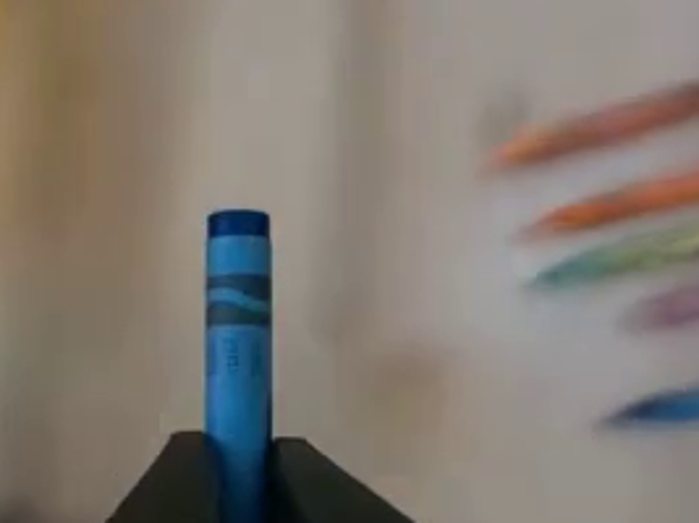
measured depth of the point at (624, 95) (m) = 0.26
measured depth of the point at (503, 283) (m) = 0.26
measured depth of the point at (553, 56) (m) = 0.26
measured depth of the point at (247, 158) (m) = 0.26
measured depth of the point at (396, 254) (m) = 0.26
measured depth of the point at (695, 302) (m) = 0.26
